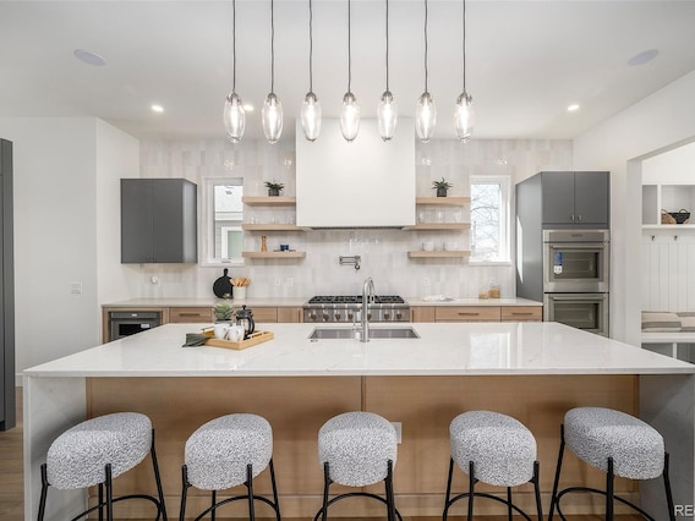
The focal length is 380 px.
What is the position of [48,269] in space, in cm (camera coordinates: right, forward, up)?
(-310, 408, -10)

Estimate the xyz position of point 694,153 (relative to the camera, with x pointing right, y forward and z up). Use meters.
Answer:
(3.99, 4.22, 1.23)

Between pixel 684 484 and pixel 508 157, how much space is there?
3769 mm

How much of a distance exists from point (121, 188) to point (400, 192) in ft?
10.3

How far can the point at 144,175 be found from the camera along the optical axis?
4.77m

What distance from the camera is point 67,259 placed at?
408 cm

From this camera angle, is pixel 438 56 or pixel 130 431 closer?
pixel 130 431

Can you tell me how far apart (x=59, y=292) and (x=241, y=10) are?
3.47 meters

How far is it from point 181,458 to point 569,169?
4945mm

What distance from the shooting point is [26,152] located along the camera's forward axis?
4069mm

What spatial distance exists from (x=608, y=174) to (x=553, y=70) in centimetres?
156

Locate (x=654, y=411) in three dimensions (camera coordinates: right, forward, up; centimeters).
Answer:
(151, 181, -74)

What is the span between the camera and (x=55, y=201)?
406 cm

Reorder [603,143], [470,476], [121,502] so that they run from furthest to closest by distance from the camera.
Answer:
[603,143]
[121,502]
[470,476]

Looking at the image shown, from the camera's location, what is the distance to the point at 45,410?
176 cm

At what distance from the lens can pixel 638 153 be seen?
3552 millimetres

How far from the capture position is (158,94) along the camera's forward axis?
348 cm

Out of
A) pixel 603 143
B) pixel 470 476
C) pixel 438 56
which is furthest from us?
pixel 603 143

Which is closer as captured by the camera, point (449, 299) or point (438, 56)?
point (438, 56)

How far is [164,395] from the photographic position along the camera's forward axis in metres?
2.01

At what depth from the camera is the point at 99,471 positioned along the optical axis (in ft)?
5.11

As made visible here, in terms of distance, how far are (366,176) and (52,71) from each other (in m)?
2.75

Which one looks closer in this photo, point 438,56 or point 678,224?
point 438,56
